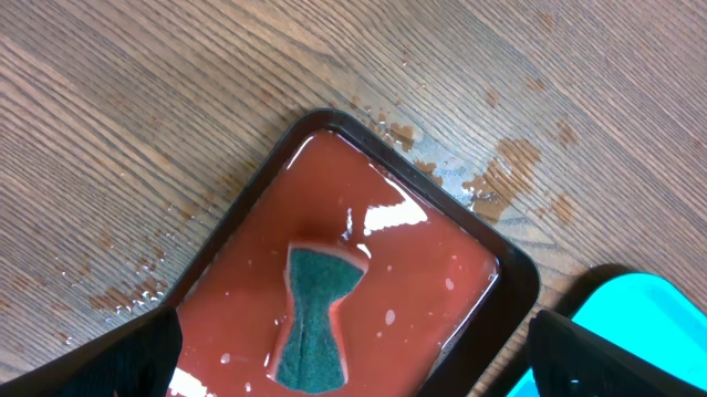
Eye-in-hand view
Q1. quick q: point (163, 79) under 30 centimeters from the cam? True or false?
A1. true

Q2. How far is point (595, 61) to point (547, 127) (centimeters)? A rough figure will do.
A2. A straight line from point (595, 61) to point (547, 127) would be 6 centimeters long.

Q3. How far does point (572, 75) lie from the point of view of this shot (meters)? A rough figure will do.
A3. Relative to the camera, point (572, 75) sits at a depth of 0.26 meters.

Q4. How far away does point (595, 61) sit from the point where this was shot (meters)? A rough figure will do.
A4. The distance from the camera to point (595, 61) is 0.26 meters.

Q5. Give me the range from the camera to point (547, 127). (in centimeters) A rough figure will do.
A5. The camera is separated from point (547, 127) by 26 centimeters.

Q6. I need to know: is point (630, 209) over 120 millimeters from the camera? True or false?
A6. true

